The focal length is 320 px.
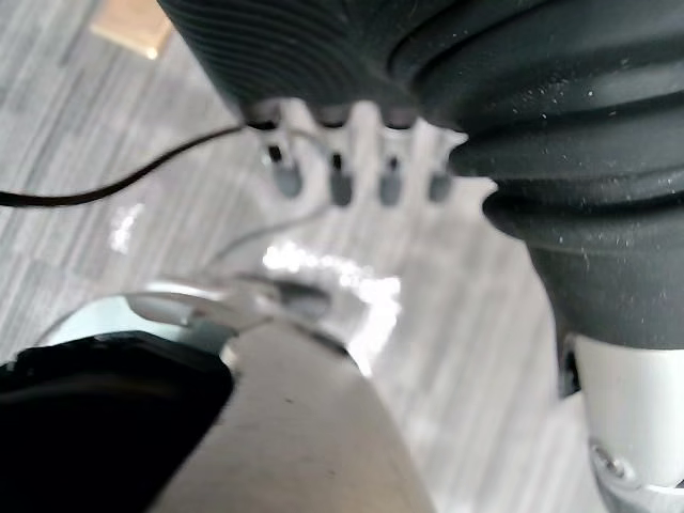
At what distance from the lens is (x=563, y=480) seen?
66.9 centimetres

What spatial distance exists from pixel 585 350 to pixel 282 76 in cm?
9.6

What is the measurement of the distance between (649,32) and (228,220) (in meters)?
0.596

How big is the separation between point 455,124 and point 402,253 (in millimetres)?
547

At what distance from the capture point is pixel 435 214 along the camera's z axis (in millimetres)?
612

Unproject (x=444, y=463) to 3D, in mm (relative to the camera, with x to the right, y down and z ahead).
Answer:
(175, 377, 622)

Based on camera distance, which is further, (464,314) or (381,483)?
(464,314)

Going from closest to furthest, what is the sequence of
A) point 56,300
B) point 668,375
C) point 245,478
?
point 668,375, point 245,478, point 56,300

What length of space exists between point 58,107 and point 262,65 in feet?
2.318

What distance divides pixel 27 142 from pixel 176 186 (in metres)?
0.248

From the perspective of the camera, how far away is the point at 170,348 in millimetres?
117

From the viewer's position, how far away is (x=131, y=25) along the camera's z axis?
0.560 meters

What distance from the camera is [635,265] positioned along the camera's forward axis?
0.060m

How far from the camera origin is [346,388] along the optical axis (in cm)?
10.7

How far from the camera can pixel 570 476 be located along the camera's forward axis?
67.1cm

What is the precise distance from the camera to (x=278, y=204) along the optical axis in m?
0.584

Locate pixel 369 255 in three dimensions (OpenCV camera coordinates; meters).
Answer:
(0.031, -0.019, 0.599)

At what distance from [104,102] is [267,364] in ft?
2.238

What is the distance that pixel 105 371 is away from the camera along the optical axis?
10.1cm

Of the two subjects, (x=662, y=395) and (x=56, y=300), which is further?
(x=56, y=300)

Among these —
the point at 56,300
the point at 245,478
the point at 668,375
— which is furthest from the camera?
the point at 56,300

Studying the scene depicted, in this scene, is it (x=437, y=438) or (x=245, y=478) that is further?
(x=437, y=438)

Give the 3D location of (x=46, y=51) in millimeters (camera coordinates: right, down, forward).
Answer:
(-523, -366, 542)
